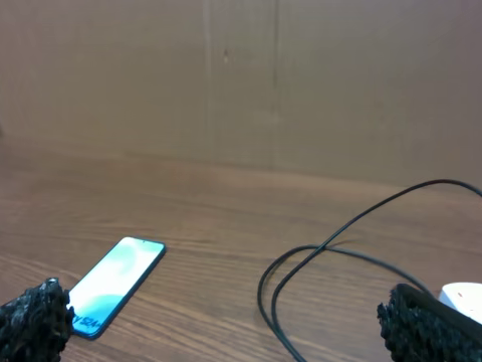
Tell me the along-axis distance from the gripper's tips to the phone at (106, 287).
The phone at (106, 287): 0.240 m.
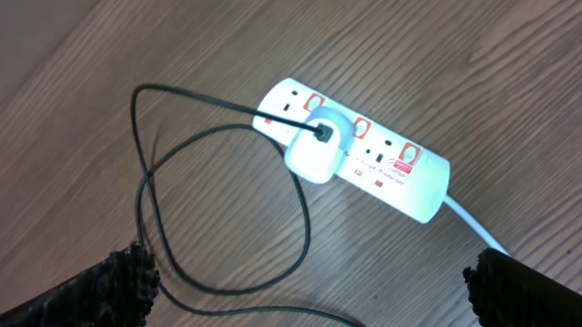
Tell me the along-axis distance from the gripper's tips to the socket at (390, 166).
The socket at (390, 166): 0.208 m.
